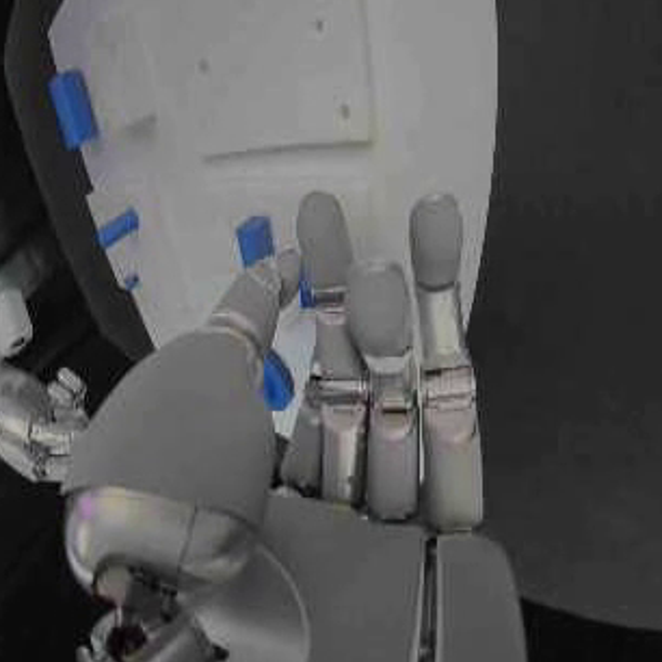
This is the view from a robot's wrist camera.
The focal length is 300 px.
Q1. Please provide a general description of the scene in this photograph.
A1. A grey robotic hand with jointed fingers extends over a pale board-like surface that bears several blue pieces. Part of another metallic robotic hand is visible at the left edge. The surrounding area is dark grey and black.

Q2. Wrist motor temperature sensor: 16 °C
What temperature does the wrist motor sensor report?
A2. The wrist motor sensor reports a temperature of 16 °C.

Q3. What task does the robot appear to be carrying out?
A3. The robot appears to be reaching for or handling small blue parts on a pale work surface.

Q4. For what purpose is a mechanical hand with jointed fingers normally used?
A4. It is normally used to grasp and manipulate objects.

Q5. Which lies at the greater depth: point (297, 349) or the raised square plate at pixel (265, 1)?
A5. point (297, 349)

